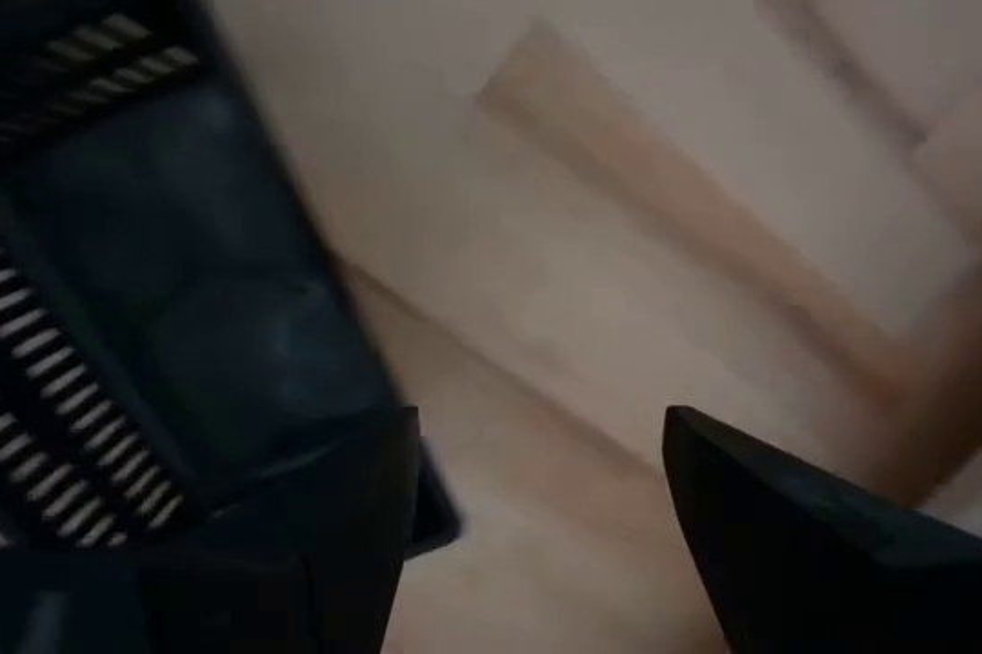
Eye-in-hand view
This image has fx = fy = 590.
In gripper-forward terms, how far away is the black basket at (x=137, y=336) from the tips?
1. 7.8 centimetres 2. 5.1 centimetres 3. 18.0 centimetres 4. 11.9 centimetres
1
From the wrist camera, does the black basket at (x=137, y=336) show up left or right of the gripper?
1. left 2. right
1
